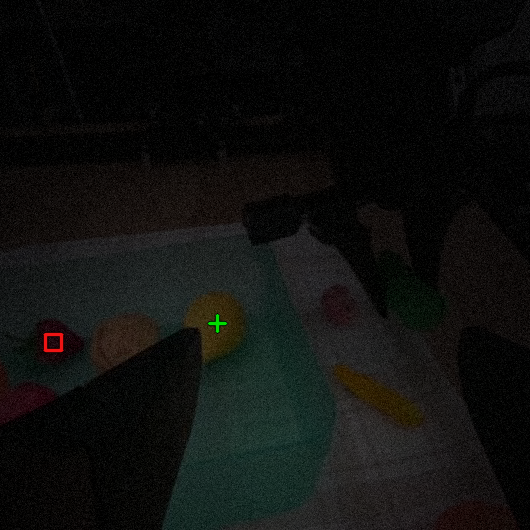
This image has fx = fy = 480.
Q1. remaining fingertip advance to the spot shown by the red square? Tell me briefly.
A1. Roughly 19.7 centimeters.

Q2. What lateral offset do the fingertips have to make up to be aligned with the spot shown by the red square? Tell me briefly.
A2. 17.0 centimeters to the left or so.

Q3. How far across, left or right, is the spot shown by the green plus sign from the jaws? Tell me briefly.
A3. It comes to 5.6 centimeters to the left.

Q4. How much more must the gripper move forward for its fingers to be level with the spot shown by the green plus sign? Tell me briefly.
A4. About 19.8 centimeters along the axis.

